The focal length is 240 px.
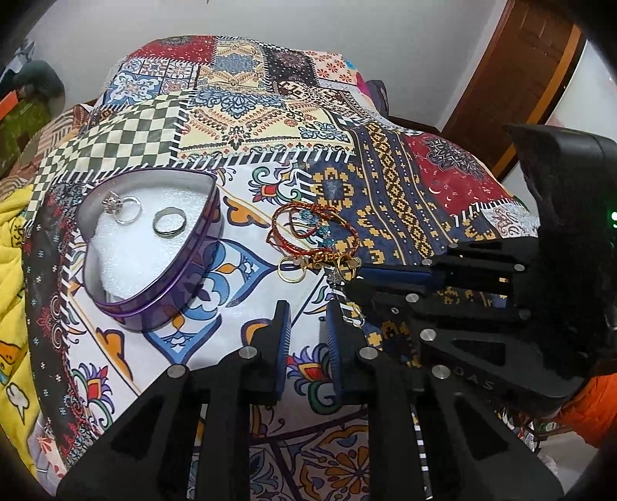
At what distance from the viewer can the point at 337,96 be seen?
1.704ft

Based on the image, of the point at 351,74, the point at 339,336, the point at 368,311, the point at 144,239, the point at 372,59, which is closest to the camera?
the point at 339,336

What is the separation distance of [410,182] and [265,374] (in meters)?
0.247

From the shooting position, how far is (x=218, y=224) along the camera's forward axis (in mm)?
147

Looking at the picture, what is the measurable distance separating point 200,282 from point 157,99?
234mm

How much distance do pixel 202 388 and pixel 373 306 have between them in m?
0.102

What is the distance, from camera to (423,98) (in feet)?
5.030

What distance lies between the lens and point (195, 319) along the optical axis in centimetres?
11.4

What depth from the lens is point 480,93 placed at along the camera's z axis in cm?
123.9

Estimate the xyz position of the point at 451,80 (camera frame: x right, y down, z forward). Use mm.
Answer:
(1215, -1435, 1370)

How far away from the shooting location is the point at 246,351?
0.253 ft

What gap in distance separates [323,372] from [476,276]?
107 mm

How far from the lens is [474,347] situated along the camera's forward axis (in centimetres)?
7.9

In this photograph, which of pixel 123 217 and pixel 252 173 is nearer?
pixel 123 217

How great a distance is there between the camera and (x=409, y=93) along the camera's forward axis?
58.26 inches

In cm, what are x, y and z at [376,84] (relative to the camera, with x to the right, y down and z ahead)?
(44.0, -107.8, 124.9)

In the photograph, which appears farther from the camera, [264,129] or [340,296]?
[264,129]

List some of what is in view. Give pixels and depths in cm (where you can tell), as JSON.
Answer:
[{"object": "purple heart-shaped tin", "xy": [162, 308], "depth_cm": 10.0}, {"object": "silver ring", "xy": [123, 206]}, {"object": "plain band", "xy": [168, 222]}]
